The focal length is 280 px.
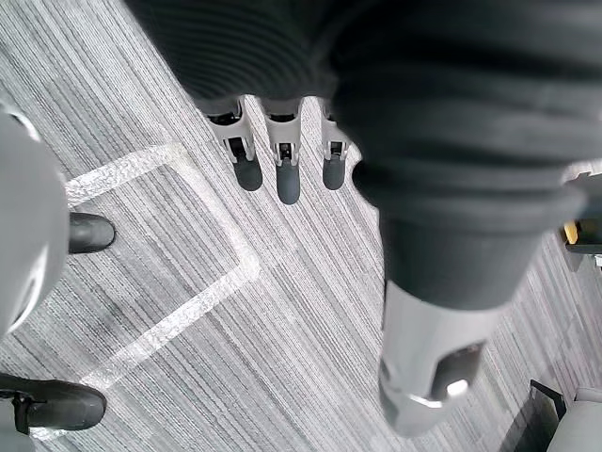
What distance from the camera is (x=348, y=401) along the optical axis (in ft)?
2.242

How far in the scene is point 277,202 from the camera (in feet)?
1.970

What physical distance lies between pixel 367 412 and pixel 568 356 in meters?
1.217

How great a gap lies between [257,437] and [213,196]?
0.494m

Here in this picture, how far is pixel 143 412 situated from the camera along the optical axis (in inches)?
19.14

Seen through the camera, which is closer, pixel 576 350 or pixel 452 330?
pixel 452 330

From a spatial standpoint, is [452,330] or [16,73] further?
[16,73]

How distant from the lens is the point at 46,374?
42.5 centimetres

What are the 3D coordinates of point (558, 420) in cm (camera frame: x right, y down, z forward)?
(106.5, 79.8, 119.7)

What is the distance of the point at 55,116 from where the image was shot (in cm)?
43.6

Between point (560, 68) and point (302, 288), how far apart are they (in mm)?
607

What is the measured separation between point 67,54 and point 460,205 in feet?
2.079

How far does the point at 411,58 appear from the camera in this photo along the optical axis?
0.043 metres

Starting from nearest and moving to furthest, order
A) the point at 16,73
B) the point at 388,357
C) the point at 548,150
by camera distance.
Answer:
the point at 548,150, the point at 388,357, the point at 16,73

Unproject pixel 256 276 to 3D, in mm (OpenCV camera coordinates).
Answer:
(-109, 87, 578)

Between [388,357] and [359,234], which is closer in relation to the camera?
[388,357]

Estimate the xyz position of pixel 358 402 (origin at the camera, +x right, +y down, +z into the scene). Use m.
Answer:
(0.121, 0.414, 0.697)

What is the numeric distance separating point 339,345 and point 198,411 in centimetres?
31.8

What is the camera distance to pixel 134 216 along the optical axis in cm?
48.2

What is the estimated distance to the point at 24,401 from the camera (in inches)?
15.62

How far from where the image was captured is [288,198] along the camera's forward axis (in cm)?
17.3

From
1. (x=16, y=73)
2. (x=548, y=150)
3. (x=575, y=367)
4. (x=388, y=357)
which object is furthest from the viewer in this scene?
(x=575, y=367)

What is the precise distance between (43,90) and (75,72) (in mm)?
54
